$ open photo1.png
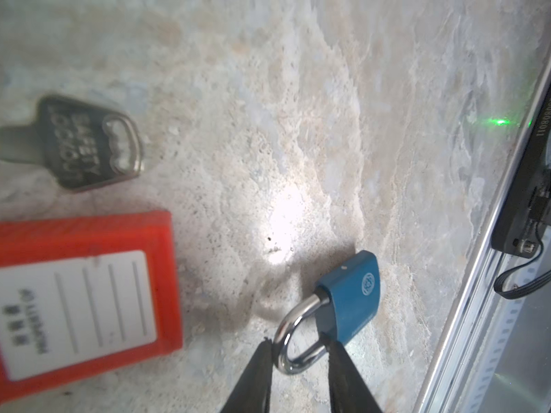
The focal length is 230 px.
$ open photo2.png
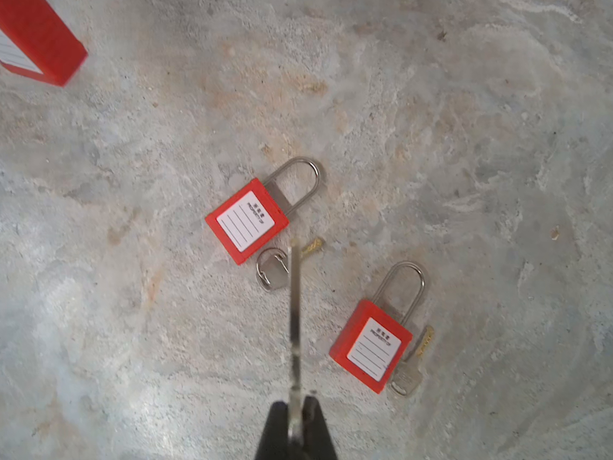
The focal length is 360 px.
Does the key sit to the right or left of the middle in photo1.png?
left
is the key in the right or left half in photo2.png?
right
